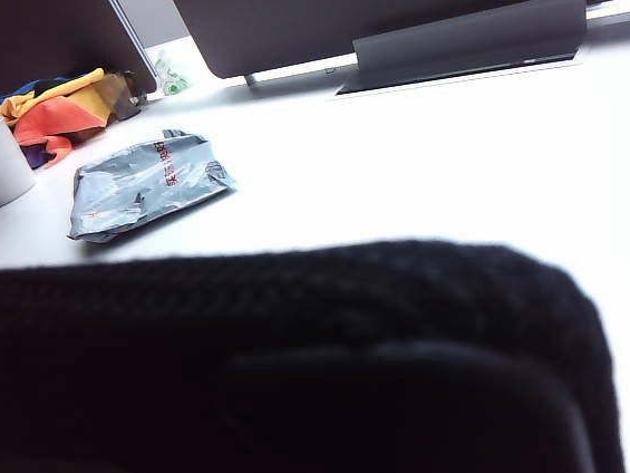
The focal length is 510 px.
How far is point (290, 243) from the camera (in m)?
0.53
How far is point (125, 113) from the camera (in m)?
1.29
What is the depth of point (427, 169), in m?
0.55
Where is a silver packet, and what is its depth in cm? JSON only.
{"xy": [147, 180], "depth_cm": 71.1}
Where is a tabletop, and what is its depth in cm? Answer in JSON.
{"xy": [454, 170], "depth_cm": 53.1}
